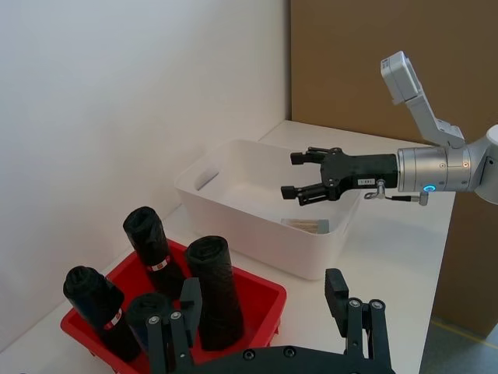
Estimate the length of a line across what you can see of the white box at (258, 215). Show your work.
Real size ≈ 21.6 cm
Opposite edges: (243, 253), (285, 149)
Apparent size = √((285 − 243)² + (253 − 149)²) = 112 px
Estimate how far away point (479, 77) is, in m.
0.677
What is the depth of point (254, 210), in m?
0.631
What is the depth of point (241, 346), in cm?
41.0
